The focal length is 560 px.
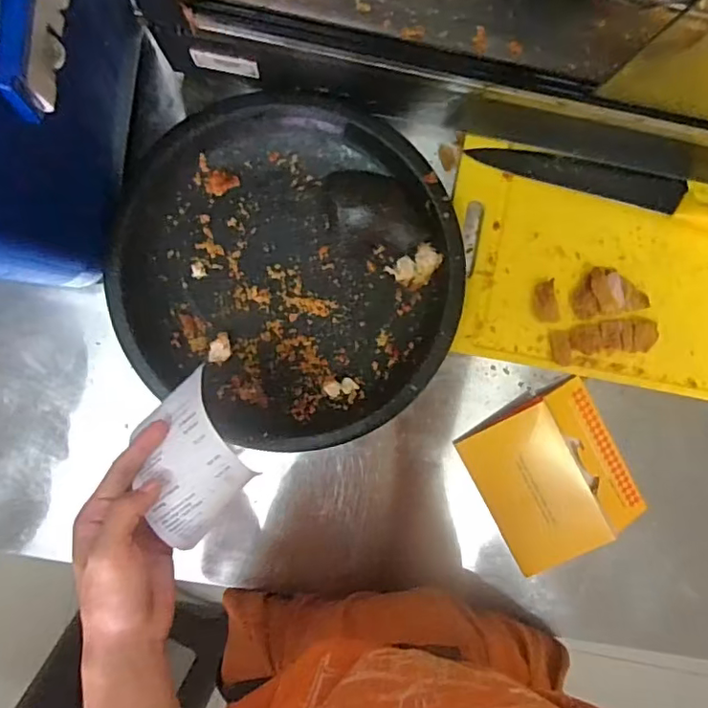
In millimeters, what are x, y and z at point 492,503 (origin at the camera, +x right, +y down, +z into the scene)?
(156, 169, 629)

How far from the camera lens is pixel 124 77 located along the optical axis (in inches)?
21.53

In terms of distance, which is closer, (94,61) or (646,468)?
(94,61)

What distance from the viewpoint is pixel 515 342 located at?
62.2cm

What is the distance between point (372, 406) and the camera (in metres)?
0.586

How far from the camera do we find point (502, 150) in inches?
24.16

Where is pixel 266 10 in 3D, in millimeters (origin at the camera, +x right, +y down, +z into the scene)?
(-73, -286, 473)

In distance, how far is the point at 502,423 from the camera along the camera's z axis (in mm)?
627

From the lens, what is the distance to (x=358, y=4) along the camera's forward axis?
18.89 inches

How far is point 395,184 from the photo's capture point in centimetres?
57.0

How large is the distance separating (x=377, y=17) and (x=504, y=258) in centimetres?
26.9

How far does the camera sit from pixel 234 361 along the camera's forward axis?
1.924 ft

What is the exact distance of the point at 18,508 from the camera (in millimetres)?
609

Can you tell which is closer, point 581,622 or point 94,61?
point 94,61

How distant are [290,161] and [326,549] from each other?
416 mm

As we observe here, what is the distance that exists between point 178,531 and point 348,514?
9.97 inches

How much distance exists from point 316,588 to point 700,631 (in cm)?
43.0

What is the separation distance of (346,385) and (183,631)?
0.756 metres

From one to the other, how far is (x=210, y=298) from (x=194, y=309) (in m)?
0.020

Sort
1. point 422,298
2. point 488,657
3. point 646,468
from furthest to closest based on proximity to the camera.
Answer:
point 646,468, point 422,298, point 488,657

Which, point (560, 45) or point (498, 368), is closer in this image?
point (560, 45)

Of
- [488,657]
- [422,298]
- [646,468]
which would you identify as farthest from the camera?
[646,468]

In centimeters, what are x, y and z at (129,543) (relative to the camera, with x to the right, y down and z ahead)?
(-14.4, 12.2, 36.1)
